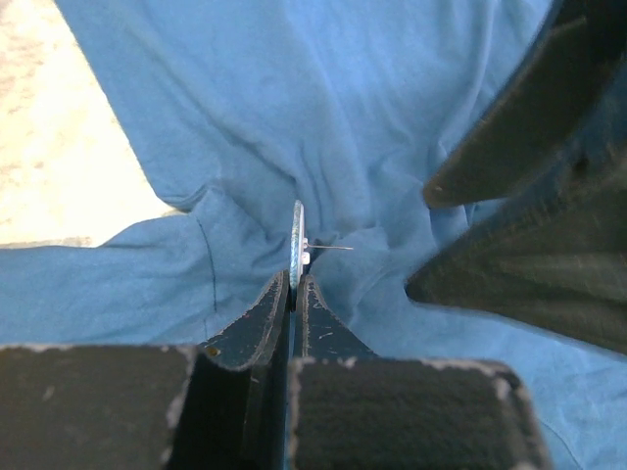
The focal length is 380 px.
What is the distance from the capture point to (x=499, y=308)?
0.416 feet

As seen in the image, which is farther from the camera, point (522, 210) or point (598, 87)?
point (598, 87)

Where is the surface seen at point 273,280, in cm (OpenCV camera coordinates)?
(-1.4, 1.5, 13.8)

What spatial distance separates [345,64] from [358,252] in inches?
5.79

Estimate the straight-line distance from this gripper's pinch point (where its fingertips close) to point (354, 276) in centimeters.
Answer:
3.8

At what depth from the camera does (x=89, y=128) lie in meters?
0.214

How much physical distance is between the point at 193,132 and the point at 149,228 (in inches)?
2.61

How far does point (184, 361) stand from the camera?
0.035 m

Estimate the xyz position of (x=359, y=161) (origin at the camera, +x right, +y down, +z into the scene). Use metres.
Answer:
(0.027, -0.044, 0.222)

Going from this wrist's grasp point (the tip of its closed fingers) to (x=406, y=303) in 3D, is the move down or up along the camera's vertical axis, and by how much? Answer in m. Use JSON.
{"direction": "down", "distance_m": 0.022}

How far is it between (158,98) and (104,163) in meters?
0.049

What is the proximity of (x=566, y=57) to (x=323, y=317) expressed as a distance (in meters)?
0.122

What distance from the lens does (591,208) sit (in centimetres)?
8.9

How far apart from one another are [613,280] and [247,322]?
95mm

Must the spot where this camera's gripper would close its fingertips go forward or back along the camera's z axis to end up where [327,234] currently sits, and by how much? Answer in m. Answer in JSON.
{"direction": "forward", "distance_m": 0.067}

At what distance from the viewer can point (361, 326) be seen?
0.226 metres

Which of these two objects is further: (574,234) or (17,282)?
(17,282)

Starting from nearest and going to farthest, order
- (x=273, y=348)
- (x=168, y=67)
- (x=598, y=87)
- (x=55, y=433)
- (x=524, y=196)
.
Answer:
(x=55, y=433) → (x=273, y=348) → (x=524, y=196) → (x=598, y=87) → (x=168, y=67)

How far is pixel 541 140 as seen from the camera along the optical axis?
15.1 centimetres

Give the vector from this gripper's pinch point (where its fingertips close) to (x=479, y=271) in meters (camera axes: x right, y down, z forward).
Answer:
(0.058, -0.007, -0.031)

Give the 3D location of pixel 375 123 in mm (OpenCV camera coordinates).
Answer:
(42, -75, 254)

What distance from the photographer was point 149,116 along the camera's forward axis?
0.221 metres

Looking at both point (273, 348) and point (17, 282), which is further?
point (17, 282)

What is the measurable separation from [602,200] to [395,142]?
176mm

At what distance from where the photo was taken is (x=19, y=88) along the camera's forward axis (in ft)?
0.687

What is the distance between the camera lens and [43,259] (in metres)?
0.180

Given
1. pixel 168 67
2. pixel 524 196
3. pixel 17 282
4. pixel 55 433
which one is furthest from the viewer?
pixel 168 67
